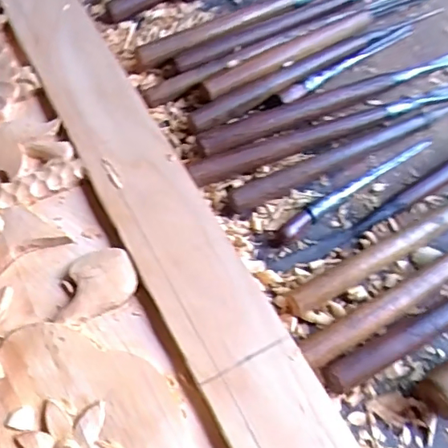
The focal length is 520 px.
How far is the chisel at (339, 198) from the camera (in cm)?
36.0
